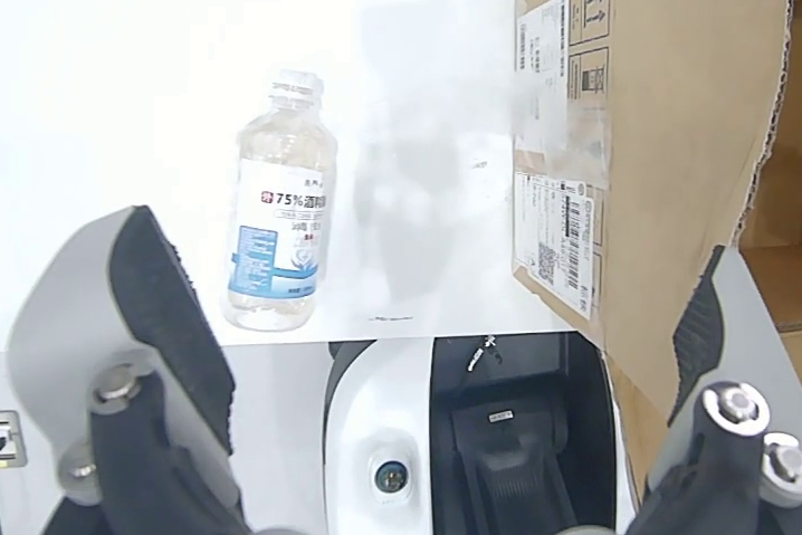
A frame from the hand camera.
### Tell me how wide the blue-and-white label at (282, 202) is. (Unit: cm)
5.5 centimeters

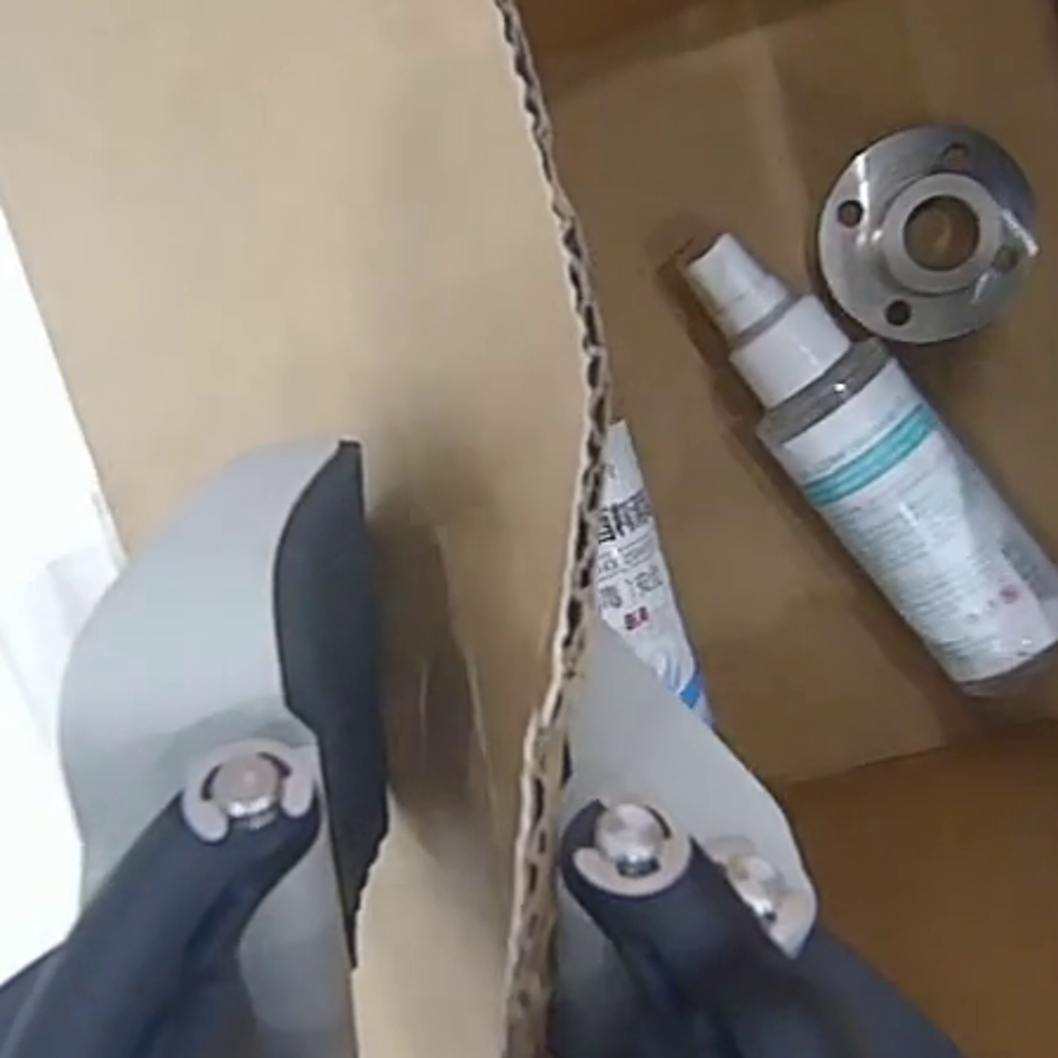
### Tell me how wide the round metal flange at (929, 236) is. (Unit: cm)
4.9 centimeters

